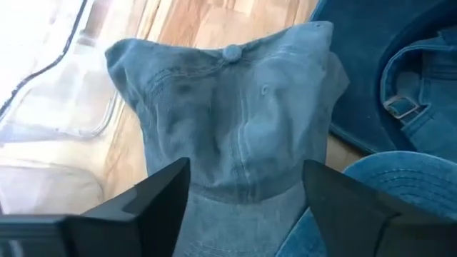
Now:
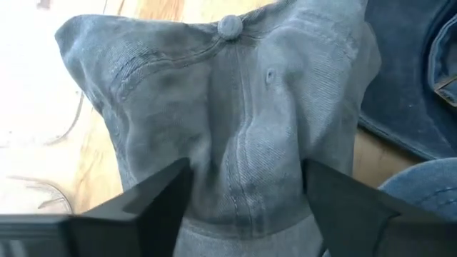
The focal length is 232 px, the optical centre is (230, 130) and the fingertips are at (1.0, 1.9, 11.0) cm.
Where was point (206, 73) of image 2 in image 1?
[212, 85]
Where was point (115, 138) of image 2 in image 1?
[145, 127]
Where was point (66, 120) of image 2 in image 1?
[100, 121]
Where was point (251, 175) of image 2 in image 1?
[249, 155]
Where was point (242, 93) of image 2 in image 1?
[240, 101]
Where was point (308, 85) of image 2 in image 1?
[292, 96]
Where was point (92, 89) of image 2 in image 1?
[130, 89]
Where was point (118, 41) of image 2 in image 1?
[152, 57]
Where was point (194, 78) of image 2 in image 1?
[203, 89]
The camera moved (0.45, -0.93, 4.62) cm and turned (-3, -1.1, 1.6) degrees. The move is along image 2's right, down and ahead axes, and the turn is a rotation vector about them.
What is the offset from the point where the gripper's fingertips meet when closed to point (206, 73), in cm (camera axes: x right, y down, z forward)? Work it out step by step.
Match in image 1: (212, 85)
Lens distortion: small
With the camera's turn undone = (212, 85) rotated by (3, 1.1, -1.6) degrees = (215, 73)
Disparity in x = 215 - 206 = 9 px, too small to triangulate
Depth ~ 11.6 cm
Right of the camera = (x - centre x) * depth / focal length = (206 - 230) * 11.6 / 232 = -1.2 cm
Down from the camera = (y - centre y) * depth / focal length = (73 - 130) * 11.6 / 232 = -2.8 cm
Offset = (right, down, depth) - fingertips = (-1.2, -2.8, 11.6) - (1.0, 1.9, 11.0) = (-2.2, -4.7, 0.6) cm
Between the fingers? no
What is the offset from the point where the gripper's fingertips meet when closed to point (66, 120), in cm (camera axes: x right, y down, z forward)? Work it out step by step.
Match in image 1: (100, 121)
Lens distortion: small
With the camera's turn undone = (100, 121) rotated by (3, 1.1, -1.6) degrees = (105, 113)
Disparity in x = 105 - 66 = 39 px
Pixels from centre = 105 - 230 = -125 px
Depth = (focal length * move right - pixels from centre * move ahead) / disparity = (232 * 0.45 - (-125) * 4.62) / 39 = (104.4 - (-577.5)) / 39 = 681.9 / 39 = 17.5 cm
Right of the camera = (x - centre x) * depth / focal length = (66 - 230) * 17.5 / 232 = -12.4 cm
Down from the camera = (y - centre y) * depth / focal length = (120 - 130) * 17.5 / 232 = -0.8 cm
Offset = (right, down, depth) - fingertips = (-12.4, -0.8, 17.5) - (1.0, 1.9, 11.0) = (-13.4, -2.7, 6.5) cm
Between the fingers? no
